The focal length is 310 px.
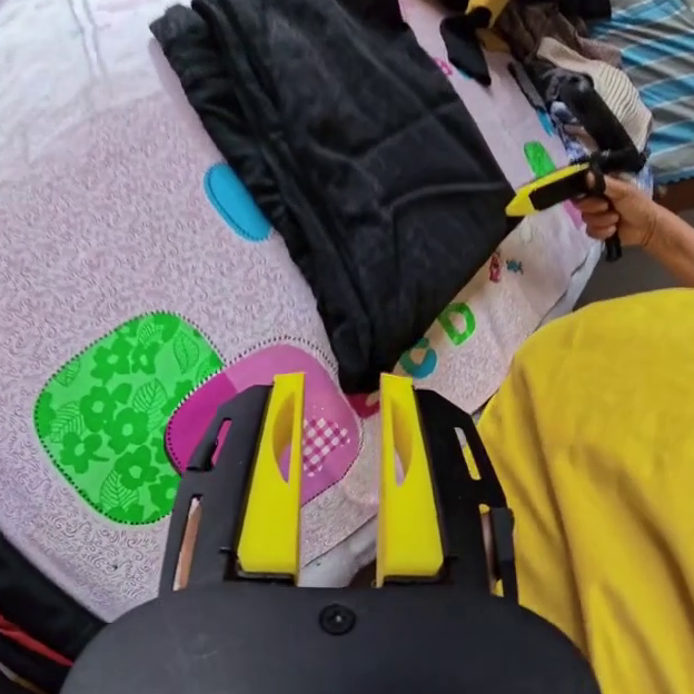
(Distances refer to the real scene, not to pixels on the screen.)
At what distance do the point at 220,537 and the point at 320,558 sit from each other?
224 millimetres

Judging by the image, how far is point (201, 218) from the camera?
205 millimetres

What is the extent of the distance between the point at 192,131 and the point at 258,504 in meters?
0.266

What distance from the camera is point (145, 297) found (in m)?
0.187

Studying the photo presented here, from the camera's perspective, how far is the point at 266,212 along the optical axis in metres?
0.226

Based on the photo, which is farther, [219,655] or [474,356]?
[474,356]

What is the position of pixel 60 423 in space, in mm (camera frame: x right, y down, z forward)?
(-189, 44, 149)

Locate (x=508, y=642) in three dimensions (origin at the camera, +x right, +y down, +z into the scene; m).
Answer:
(0.031, 0.052, 0.036)

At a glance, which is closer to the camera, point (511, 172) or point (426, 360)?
point (426, 360)

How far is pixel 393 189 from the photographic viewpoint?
0.753 feet

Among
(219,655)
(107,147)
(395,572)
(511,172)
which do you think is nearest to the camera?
(219,655)

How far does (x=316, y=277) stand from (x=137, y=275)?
0.129 metres

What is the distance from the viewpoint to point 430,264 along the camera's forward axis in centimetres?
24.0

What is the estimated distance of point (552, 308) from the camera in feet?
1.384

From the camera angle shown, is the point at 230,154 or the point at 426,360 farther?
the point at 426,360

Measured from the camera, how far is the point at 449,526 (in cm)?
6.7

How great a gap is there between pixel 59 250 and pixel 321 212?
19.1 cm

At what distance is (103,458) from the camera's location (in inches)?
6.40

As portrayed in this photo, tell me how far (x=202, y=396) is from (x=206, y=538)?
157 mm

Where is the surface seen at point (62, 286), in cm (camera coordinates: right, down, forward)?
(-19.0, -4.8, 15.7)

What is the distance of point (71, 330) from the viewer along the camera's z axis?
0.525ft

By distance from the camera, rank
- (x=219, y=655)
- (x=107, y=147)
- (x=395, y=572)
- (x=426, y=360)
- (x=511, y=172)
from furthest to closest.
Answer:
(x=511, y=172) > (x=426, y=360) > (x=107, y=147) > (x=395, y=572) > (x=219, y=655)

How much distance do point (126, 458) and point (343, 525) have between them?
186 millimetres
